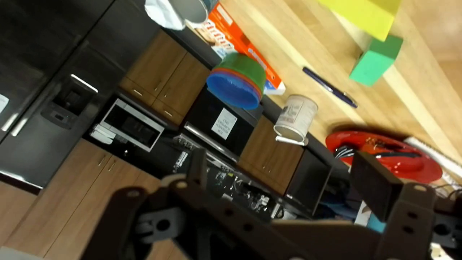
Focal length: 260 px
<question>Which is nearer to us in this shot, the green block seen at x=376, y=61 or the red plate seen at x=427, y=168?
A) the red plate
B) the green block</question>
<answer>B</answer>
